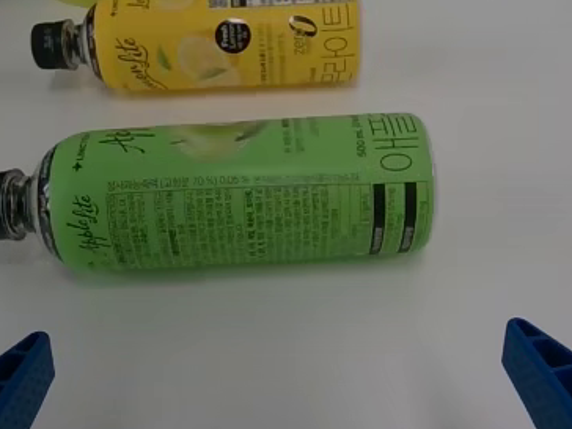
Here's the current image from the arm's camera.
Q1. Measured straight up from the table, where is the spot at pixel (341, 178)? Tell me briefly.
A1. Its height is 0.056 metres.

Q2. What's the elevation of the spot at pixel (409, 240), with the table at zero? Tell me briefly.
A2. Its height is 0.027 metres.

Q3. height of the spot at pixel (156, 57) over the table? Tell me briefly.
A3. Its height is 0.037 metres.

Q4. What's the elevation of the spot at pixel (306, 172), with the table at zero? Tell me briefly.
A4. It's 0.058 metres up.

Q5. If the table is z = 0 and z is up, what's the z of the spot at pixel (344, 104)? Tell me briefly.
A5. It's 0.000 metres up.

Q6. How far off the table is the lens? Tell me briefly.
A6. The camera is at 0.219 metres.

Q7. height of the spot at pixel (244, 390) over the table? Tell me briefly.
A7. Its height is 0.000 metres.

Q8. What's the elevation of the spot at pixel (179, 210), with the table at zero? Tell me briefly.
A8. It's 0.049 metres up.

